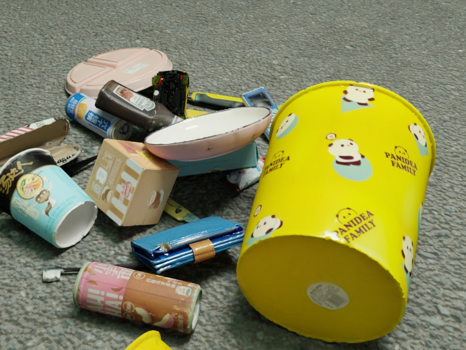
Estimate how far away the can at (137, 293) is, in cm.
63.2
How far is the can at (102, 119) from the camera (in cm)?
96.1
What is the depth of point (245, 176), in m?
0.846
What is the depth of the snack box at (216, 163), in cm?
86.9
